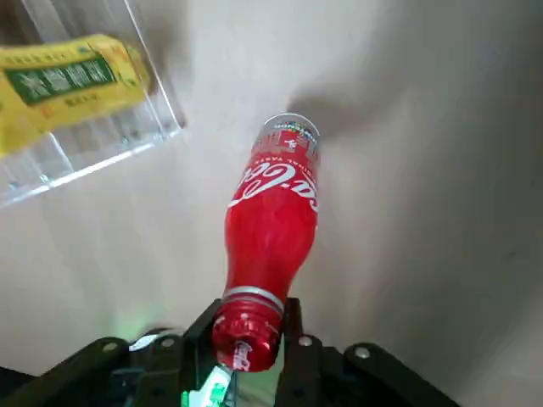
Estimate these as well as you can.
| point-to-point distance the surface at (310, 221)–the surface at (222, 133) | 7.5 inches |
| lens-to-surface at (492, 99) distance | 10.4 inches |
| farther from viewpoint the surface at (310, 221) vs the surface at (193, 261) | the surface at (193, 261) |
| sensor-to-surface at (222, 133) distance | 12.9 inches |
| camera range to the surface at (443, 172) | 11.9 inches |
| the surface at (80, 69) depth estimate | 9.4 inches |
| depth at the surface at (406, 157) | 11.9 inches |
